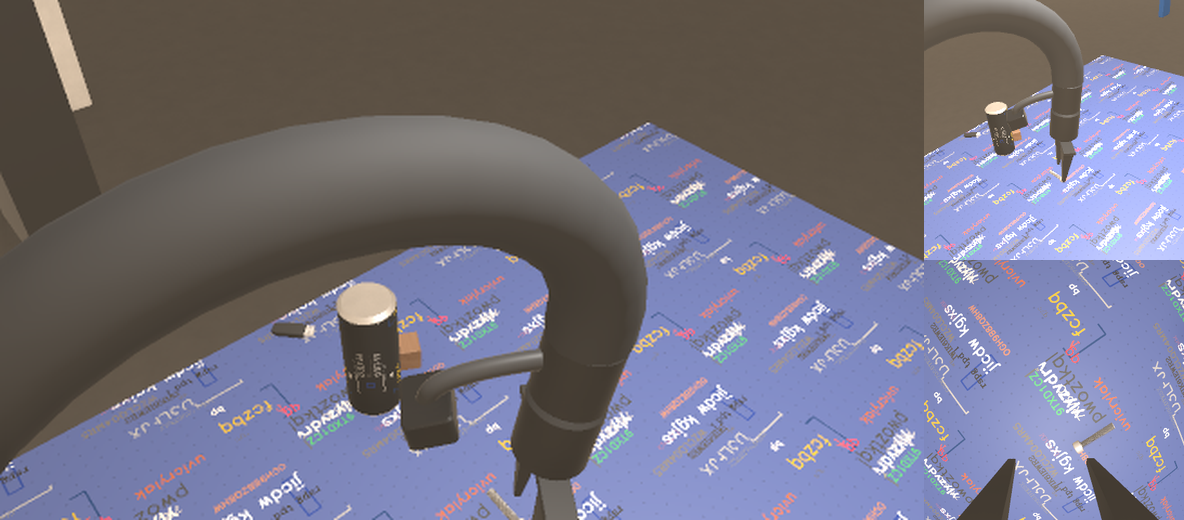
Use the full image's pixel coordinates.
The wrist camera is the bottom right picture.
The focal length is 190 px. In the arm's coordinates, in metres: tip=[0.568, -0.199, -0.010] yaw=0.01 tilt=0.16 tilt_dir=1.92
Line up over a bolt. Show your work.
Bolt: at (1092, 438)
Where the gripper would land: (1051, 439)
Gap right in the picture ~ 0.042 m
Gap up in the picture ~ 0.005 m
Picture right, in the arm's axes = (cos(yaw), sin(yaw)) = (cos(0.01), sin(0.01)) = (1.000, 0.010)
Picture up, in the arm's axes = (-sin(yaw), cos(yaw)) = (-0.010, 1.000)
Move = gap right * picture right + gap up * picture up = 0.042 * (1.000, 0.010) + 0.005 * (-0.010, 1.000) = (0.042, 0.005) m
Target = tip + move = (0.568, -0.199) + (0.042, 0.005) = (0.610, -0.194) m
Length of the move = sqrt(0.042**2 + 0.005**2) = 0.042 m
Lined up before moving (within 0.02 m)? 0.042 >= 0.02, so no
